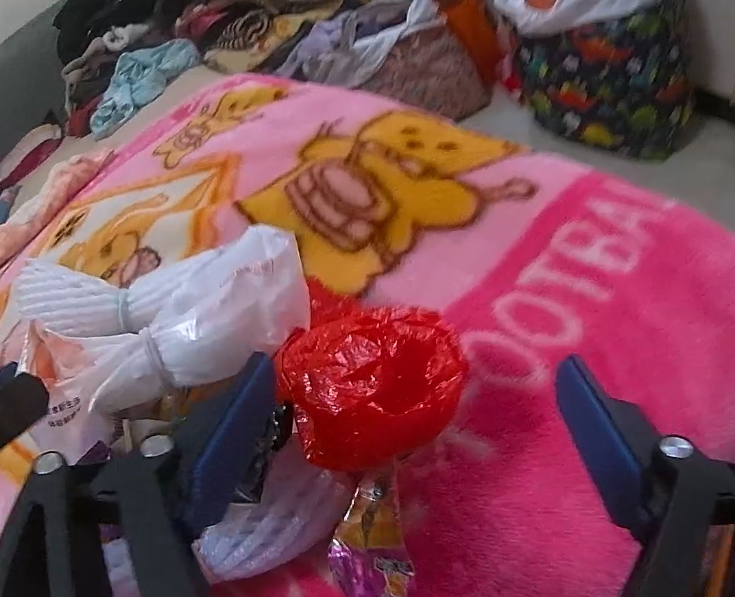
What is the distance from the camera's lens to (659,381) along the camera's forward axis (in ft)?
0.488

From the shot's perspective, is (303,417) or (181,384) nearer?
(303,417)

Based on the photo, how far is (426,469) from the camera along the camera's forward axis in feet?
0.536

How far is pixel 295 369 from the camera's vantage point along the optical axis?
0.425 ft

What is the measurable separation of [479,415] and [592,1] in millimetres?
942

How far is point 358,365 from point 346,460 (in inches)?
1.17

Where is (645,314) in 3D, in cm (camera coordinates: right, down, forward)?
(13.2, 1.1, 17.0)

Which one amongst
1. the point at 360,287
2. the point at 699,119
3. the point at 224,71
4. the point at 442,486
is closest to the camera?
the point at 442,486

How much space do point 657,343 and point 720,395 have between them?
41 millimetres

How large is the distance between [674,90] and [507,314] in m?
1.013

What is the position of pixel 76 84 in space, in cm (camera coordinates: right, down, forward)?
(-108.2, -70.9, 109.5)

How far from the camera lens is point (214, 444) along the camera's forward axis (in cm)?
7.8

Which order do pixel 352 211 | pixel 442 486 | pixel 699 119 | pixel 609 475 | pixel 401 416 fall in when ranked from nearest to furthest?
pixel 609 475
pixel 401 416
pixel 442 486
pixel 352 211
pixel 699 119

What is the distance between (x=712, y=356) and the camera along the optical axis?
0.471 feet

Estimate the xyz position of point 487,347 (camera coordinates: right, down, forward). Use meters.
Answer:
(0.055, 0.024, 0.191)

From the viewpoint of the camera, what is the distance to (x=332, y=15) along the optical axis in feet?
4.326

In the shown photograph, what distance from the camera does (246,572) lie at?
0.130 m

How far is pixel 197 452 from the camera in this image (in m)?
0.075

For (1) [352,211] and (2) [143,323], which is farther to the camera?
(1) [352,211]

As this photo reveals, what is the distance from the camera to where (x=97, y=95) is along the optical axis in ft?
3.542

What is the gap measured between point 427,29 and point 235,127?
946 millimetres

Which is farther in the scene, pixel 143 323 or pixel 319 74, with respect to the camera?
pixel 319 74

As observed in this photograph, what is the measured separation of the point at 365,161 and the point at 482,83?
127.0cm
